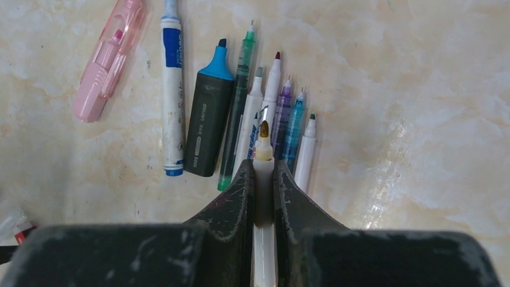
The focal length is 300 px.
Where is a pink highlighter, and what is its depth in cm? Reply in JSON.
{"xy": [118, 37], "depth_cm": 22.7}
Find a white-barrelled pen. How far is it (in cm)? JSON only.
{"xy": [307, 140], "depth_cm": 19.9}
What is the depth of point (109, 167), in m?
0.250
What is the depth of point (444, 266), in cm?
3.2
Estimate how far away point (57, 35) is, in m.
0.251
